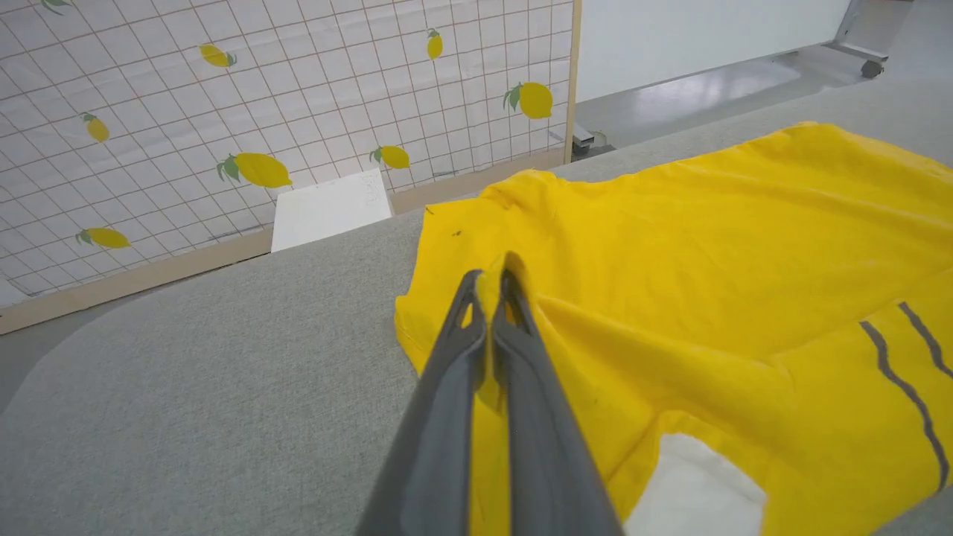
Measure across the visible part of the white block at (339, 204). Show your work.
True size ≈ 22.7 cm
Endpoints: (273, 223), (386, 192)
Size in the image = √((386 − 273)² + (223 − 192)²) = 117 px
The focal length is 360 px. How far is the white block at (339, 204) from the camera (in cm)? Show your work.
Depth = focal length × true size / size in the image = 360 × 22.7 / 117 = 69.8 cm
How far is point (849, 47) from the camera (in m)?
1.20
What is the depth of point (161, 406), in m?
0.22
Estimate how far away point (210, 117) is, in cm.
63.0
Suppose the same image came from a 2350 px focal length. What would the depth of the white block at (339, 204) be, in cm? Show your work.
Depth = focal length × true size / size in the image = 2350 × 22.7 / 117 = 455.9 cm
